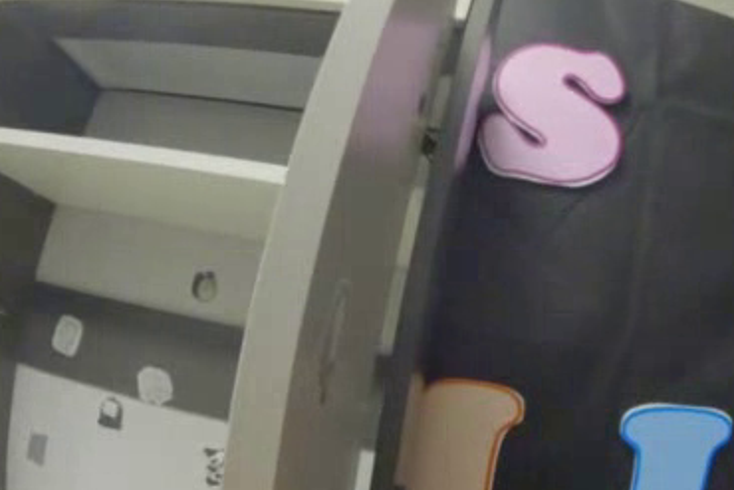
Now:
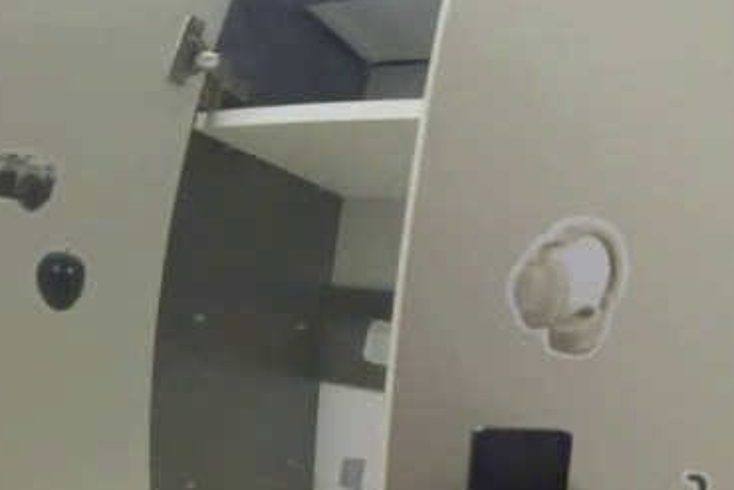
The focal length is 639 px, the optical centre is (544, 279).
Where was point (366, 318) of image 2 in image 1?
[59, 312]
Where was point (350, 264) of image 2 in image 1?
[54, 265]
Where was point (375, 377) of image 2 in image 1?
[63, 366]
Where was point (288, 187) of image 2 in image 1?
[10, 192]
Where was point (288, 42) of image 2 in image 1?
[31, 70]
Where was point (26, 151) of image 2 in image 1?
out of view
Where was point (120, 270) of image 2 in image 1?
out of view
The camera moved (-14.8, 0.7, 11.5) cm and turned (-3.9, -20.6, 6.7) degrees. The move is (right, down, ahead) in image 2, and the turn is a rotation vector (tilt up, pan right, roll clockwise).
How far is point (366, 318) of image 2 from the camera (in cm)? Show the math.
Match in image 1: (59, 312)
Lens distortion: too large to triangulate
Depth by eye ≈ 69.8 cm
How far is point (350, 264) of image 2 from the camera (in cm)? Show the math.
Match in image 1: (54, 265)
Lens distortion: too large to triangulate
Depth by eye ≈ 70.3 cm
